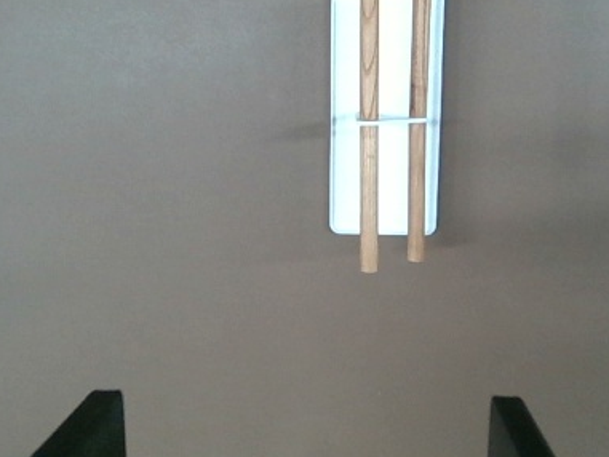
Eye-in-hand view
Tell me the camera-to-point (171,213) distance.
64.3 centimetres from the camera.
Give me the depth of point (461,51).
Roughly 57.8 centimetres.
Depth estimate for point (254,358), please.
67.2 centimetres, roughly.
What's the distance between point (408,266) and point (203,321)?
I'd say 22.3 centimetres.
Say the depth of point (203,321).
I'd estimate 66.8 centimetres.
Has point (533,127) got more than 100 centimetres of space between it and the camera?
No
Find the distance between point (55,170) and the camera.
It's about 64.4 centimetres away.
